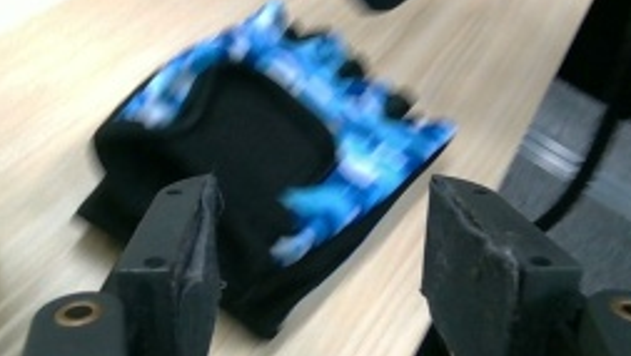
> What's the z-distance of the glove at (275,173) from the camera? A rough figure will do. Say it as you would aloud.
One hundred sixty-eight millimetres
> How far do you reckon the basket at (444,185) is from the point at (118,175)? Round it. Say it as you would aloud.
Can't see any basket
